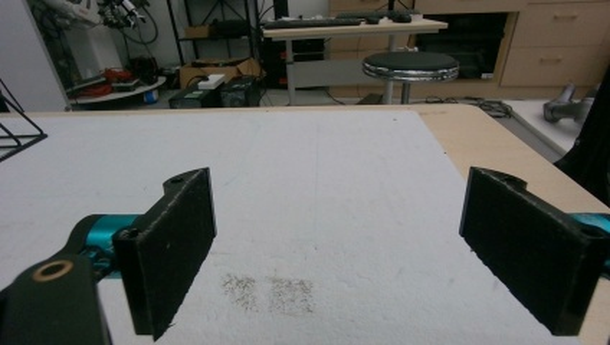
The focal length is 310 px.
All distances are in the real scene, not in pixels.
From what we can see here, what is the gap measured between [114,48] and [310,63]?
1.993 metres

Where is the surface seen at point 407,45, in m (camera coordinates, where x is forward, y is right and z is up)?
(2.285, 0.751, 0.928)

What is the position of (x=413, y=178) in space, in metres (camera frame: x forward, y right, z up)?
(0.261, 0.090, -0.006)

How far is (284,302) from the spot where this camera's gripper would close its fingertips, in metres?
0.082

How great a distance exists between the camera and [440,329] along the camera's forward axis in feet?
0.479

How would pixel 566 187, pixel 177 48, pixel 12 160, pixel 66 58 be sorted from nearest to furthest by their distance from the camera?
pixel 566 187, pixel 12 160, pixel 66 58, pixel 177 48

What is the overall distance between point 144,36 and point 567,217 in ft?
11.909

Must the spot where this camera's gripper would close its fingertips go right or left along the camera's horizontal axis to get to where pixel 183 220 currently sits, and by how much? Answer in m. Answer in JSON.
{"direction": "left", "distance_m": 0.039}

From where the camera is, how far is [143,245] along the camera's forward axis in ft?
0.199

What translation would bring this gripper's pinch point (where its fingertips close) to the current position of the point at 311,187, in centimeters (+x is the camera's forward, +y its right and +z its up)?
(14.4, -0.4, -0.7)

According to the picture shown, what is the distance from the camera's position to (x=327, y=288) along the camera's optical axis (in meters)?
0.169

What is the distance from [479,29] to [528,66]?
1.449ft

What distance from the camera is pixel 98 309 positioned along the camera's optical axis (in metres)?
0.045

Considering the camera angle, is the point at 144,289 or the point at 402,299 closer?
the point at 144,289

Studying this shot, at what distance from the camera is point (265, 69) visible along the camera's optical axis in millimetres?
2818

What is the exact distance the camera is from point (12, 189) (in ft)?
0.900

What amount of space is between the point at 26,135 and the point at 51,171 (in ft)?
0.431

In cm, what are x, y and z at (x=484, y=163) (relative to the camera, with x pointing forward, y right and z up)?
(31.6, 18.2, 0.9)

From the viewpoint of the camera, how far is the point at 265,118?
0.400 metres

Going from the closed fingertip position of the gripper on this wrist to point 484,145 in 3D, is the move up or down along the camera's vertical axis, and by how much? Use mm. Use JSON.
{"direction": "up", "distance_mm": 36}

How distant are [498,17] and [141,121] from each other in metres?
2.546

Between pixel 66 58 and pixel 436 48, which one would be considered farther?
pixel 66 58

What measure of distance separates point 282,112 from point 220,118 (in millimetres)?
81

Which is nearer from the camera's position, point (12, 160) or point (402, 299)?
point (402, 299)

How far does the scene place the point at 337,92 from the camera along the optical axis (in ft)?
8.699

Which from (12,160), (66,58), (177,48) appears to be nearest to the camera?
(12,160)

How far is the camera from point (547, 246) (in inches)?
2.85
